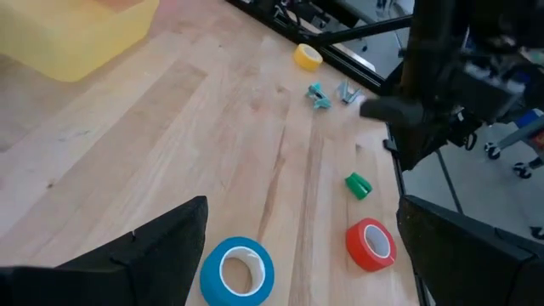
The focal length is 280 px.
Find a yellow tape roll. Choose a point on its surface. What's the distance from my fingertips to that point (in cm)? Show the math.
Where the fingertips would meet: at (299, 204), depth ≈ 11.0 cm
Yellow tape roll: at (308, 59), depth ≈ 57.3 cm
Ahead = object depth - fingertip depth = 57.3 - 11.0 = 46.3 cm
Right of the fingertips ≈ 6.2 cm
Down from the fingertips ≈ -22.2 cm
Distance = √(ahead² + right² + down²) = √(46.3² + 6.2² + (-22.2)²) = 51.7 cm
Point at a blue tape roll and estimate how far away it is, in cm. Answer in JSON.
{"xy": [239, 247], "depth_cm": 24.7}
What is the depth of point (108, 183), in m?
0.250
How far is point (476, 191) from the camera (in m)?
2.868
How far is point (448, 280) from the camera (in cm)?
7.8
